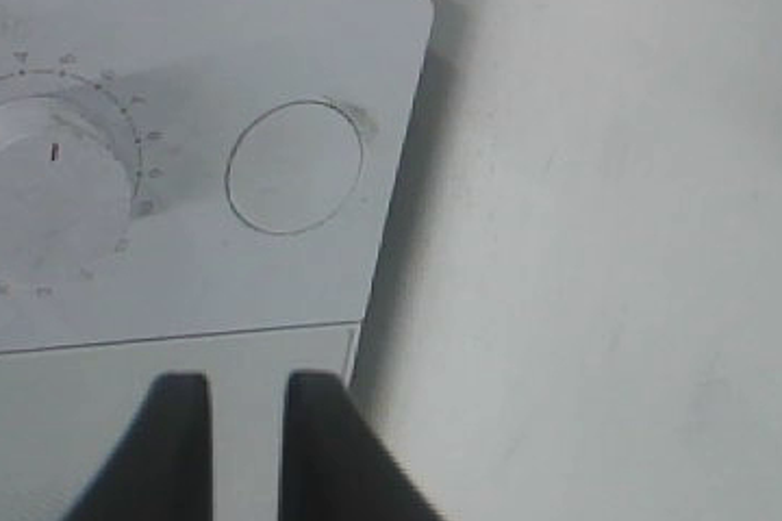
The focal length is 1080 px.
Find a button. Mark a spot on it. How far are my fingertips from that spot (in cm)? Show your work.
Where the fingertips would meet: at (238, 452), depth: about 12.0 cm
Button: at (296, 168), depth: about 26.1 cm
Ahead = object depth - fingertip depth = 26.1 - 12.0 = 14.1 cm
Right of the fingertips: about 1.4 cm
Down from the fingertips: about -3.2 cm
Total distance = sqrt(ahead^2 + right^2 + down^2) = sqrt(14.1^2 + 1.4^2 + (-3.2)^2) = 14.5 cm
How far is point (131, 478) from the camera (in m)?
0.092
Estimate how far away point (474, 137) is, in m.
0.271
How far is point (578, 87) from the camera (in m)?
0.233
